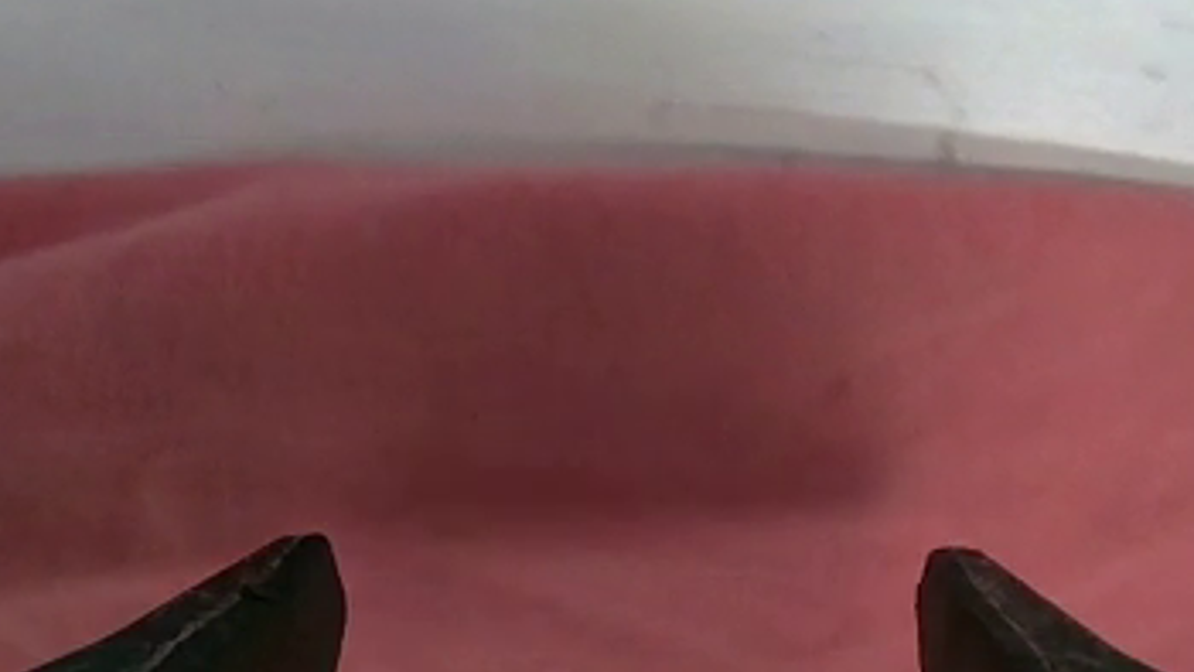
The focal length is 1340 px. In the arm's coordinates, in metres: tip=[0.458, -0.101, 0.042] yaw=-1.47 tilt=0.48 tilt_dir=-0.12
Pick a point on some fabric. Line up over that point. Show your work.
Fabric: pixel (632, 438)
Going straight down, the gripper lands at: (612, 509)
Offset right in the image ≈ 0.002 m
Offset up in the image ≈ 0.010 m
Image right, in the arm's axes = (cos(yaw), sin(yaw)) = (cos(-1.47), sin(-1.47)) = (0.101, -0.995)
Image up, in the arm's axes = (-sin(yaw), cos(yaw)) = (0.995, 0.101)
Move = offset right * image right + offset up * image up = 0.002 * (0.101, -0.995) + 0.010 * (0.995, 0.101) = (0.010, -0.001) m
Target = tip + move = (0.458, -0.101) + (0.010, -0.001) = (0.468, -0.102) m
Length of the move = sqrt(0.010^2 + (-0.001)^2) = 0.010 m
Lined up before the move (within 0.02 m)? 0.010 < 0.02, so yes
